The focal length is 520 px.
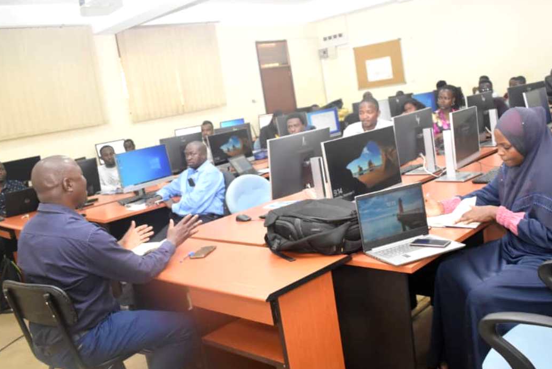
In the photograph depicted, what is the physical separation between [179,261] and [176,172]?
133 inches

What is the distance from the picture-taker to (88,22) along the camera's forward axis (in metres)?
7.68

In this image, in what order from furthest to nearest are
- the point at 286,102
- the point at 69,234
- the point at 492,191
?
the point at 286,102 > the point at 492,191 > the point at 69,234

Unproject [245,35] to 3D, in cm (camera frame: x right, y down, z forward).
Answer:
(-57, -279, 972)

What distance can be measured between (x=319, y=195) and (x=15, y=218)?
10.1 feet

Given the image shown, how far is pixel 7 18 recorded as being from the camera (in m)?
7.03

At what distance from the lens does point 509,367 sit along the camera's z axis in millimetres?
1614

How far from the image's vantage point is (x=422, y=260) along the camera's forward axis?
2044 millimetres

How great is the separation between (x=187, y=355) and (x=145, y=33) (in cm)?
699

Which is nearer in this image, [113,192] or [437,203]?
[437,203]

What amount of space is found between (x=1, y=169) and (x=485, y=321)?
521cm

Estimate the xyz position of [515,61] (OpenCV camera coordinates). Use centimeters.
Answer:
(406, -208, 861)

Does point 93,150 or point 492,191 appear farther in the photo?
point 93,150

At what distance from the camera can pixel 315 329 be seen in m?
2.07

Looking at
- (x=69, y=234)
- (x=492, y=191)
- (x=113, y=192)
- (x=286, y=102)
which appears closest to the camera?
(x=69, y=234)

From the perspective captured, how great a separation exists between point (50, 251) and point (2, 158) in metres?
5.64

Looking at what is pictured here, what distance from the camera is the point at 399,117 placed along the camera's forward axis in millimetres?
3621

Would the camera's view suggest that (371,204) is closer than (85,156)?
Yes

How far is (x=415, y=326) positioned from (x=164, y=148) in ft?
10.3

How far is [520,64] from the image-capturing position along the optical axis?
8566mm

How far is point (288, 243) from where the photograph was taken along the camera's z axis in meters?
2.27

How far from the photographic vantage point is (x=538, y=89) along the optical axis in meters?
5.33

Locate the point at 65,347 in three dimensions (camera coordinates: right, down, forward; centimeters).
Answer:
(-88, 68, 220)
